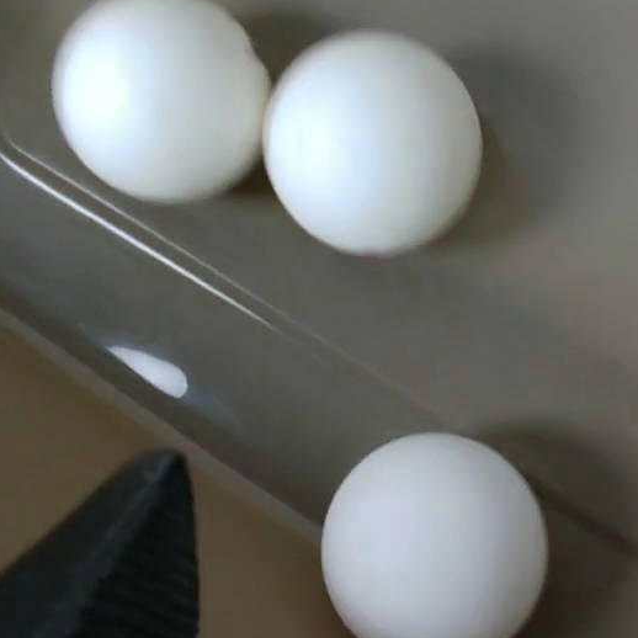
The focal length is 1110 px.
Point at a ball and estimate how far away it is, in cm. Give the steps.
Location: (436, 541)
Endpoints: (322, 546), (546, 546)
Size in the image = 546 - 322 = 224 px
True size ≈ 3.8 cm
Distance from the camera = focal length × true size / size in the image = 1110 × 3.8 / 224 = 18.8 cm
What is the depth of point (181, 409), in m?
0.229
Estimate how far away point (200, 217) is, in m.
0.232
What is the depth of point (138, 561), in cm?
9.8
